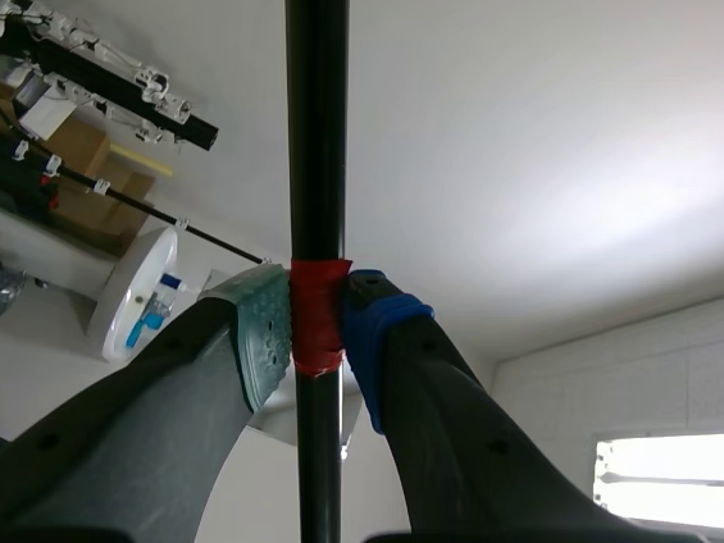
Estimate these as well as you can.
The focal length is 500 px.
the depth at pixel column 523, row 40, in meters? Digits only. 1.20
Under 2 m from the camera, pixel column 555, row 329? Nope
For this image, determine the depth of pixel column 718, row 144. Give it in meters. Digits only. 1.29
